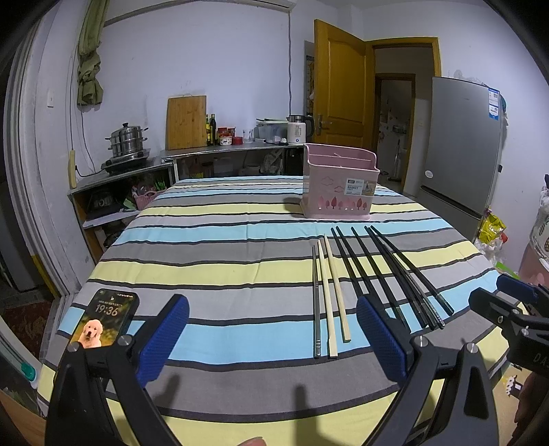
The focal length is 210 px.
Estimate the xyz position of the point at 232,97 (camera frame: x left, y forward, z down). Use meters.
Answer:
(0.328, 1.486, -1.169)

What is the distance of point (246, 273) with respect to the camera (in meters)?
0.270

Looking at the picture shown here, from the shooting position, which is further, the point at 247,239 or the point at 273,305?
the point at 247,239

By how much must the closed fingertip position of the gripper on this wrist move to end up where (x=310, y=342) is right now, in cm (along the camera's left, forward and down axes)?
(-3.8, 5.3, 6.9)

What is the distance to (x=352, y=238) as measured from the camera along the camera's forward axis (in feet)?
1.149

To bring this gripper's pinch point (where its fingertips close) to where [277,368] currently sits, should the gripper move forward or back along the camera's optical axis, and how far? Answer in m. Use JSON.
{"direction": "forward", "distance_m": 0.030}

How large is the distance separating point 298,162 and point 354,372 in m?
1.827

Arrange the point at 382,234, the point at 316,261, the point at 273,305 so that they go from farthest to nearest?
the point at 382,234 > the point at 316,261 > the point at 273,305

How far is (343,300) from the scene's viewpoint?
0.230 m

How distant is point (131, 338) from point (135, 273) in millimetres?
239

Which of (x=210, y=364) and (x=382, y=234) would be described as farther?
(x=382, y=234)

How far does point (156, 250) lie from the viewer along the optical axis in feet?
1.005

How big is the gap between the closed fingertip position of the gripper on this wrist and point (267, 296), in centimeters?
11.2

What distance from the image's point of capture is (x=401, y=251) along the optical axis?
0.314 m

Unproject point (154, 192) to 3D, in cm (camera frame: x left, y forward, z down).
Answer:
(72.5, 114.4, -26.4)

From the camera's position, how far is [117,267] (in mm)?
261

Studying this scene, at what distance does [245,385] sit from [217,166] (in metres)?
1.671

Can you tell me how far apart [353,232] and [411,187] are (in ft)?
10.288

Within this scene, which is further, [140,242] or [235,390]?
[140,242]

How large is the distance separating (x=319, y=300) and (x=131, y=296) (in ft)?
0.752

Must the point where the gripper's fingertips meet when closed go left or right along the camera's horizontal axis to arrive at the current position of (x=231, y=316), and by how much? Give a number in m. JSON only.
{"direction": "left", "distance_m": 0.042}

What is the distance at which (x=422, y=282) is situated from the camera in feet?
0.807

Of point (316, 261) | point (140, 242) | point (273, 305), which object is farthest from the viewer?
point (140, 242)

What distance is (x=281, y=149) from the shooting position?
1743 millimetres

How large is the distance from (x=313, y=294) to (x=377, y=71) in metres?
3.877

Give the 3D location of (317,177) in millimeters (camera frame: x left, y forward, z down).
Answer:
(-85, 376, -109)

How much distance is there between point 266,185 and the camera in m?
0.597
